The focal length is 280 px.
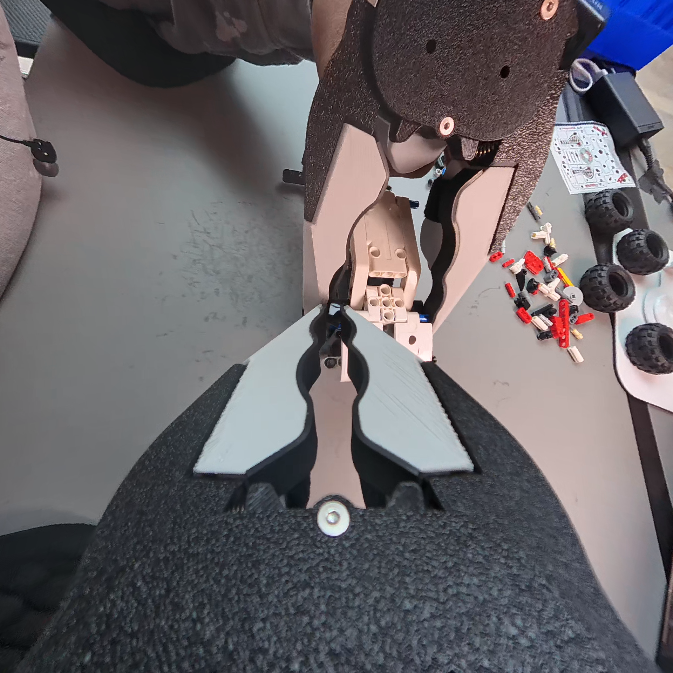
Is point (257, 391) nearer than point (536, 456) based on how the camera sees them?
Yes

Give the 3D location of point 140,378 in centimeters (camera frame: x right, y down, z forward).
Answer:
(-13.4, 2.9, 19.2)

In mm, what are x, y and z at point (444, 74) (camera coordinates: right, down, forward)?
(39, -95, 102)

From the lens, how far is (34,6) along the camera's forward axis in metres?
0.289

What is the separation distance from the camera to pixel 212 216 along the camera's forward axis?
0.759ft

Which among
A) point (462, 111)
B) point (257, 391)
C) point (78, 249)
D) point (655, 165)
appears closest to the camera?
point (257, 391)

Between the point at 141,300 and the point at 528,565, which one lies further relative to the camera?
the point at 141,300

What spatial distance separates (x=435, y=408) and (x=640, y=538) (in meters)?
0.368

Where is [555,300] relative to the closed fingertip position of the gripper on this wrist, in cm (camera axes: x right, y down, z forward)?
(23.7, -2.5, 15.4)

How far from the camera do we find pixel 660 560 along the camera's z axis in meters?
0.269

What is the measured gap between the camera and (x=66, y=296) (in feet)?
0.629

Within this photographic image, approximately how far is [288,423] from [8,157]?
10.05 inches

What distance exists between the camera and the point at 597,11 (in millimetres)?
360

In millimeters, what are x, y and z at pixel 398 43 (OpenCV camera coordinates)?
(21, -100, 96)

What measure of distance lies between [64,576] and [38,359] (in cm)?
12.5

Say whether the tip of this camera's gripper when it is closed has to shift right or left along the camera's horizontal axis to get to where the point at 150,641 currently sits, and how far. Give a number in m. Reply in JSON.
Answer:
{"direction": "left", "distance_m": 0.025}

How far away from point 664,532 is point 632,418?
109 millimetres

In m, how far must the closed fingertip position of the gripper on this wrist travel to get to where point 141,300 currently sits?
0.150

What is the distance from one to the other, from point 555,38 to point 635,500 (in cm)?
38.7

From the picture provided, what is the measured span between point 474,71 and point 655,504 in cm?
42.0

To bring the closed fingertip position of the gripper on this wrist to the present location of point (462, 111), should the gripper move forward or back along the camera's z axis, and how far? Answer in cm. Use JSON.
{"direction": "back", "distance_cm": 4.3}

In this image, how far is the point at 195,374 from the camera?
202 mm

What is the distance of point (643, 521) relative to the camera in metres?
0.275

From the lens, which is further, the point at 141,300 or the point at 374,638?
the point at 141,300

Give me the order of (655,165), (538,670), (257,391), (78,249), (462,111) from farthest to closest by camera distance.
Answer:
(655,165)
(78,249)
(462,111)
(257,391)
(538,670)

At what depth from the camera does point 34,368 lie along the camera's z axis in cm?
17.8

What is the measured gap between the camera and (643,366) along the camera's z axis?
304 mm
